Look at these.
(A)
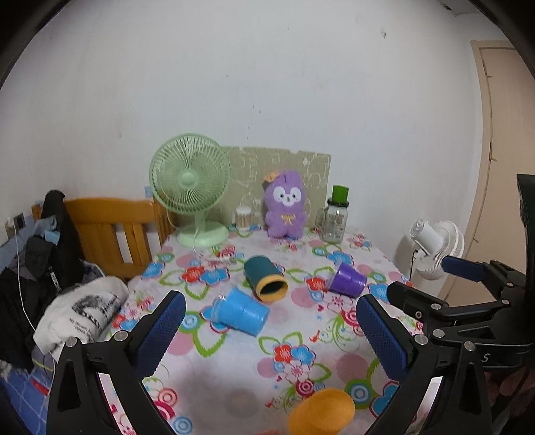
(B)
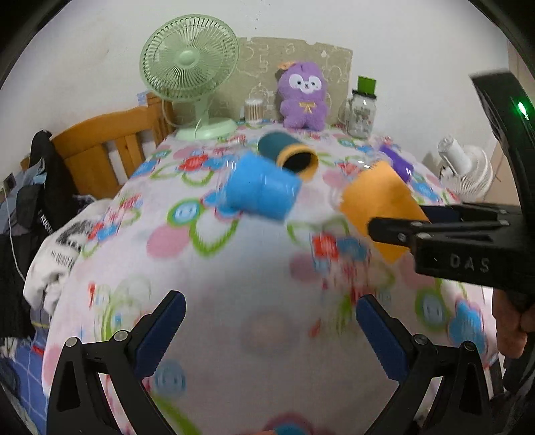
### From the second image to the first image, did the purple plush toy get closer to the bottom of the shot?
yes

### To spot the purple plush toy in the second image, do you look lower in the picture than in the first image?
no

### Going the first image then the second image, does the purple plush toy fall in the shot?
no

